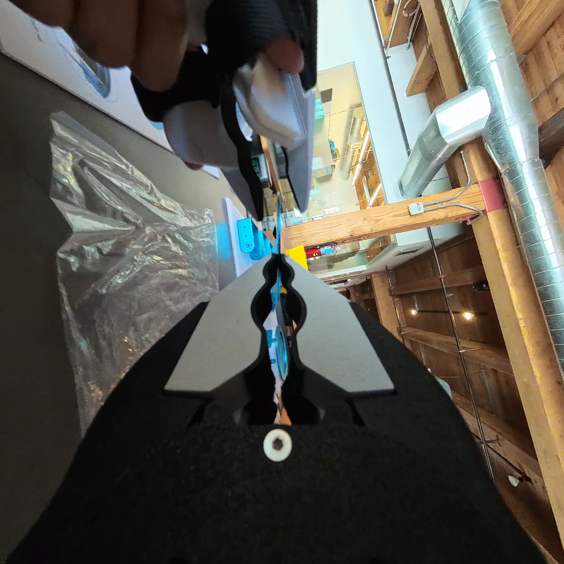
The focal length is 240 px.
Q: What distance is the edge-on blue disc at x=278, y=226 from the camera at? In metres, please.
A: 0.167 m.
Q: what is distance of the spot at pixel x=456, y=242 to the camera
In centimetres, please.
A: 409.6 cm.
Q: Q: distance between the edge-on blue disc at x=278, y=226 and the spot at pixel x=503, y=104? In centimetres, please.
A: 317.7 cm.
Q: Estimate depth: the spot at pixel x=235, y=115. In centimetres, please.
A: 15.3 cm.
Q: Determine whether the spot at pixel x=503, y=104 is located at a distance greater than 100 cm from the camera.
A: Yes.
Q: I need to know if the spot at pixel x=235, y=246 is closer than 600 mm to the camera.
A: Yes.
